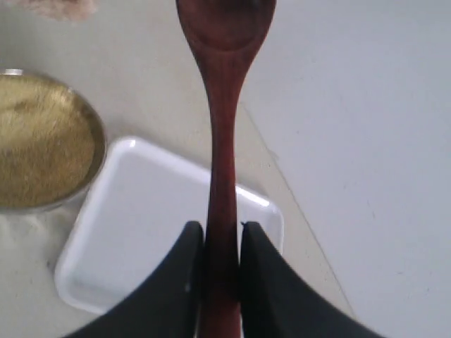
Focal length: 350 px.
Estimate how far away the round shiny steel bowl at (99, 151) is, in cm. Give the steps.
Physical size ≈ 12.4 cm
Opposite edges: (52, 78), (52, 205)
Size in the image = 205 − 78 = 127 px
Distance = focal length × physical size / size in the image = 350 × 12.4 / 127 = 34.2 cm
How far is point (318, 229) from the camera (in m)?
0.530
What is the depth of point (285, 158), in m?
0.542
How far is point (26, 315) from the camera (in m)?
0.298
